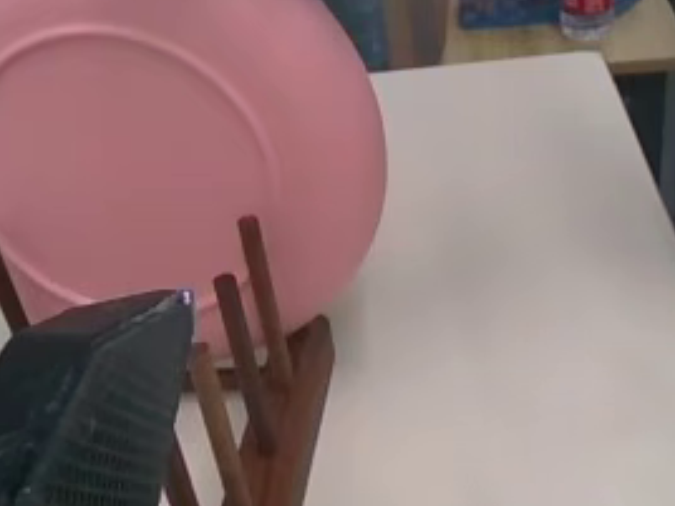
In the depth comparison of the point at [484, 235] and the point at [114, 270], the closer one is the point at [114, 270].
The depth at the point at [431, 414] is 38 cm.
The segment joining the point at [11, 89] and the point at [484, 235] has a length of 23 cm.
The distance separating the point at [114, 270] and the point at [31, 84] is roughly 7 cm.
From where the picture was taken, the point at [562, 431] is about 36 cm away.
The distance between the lens and the point at [23, 167] is 35 cm.
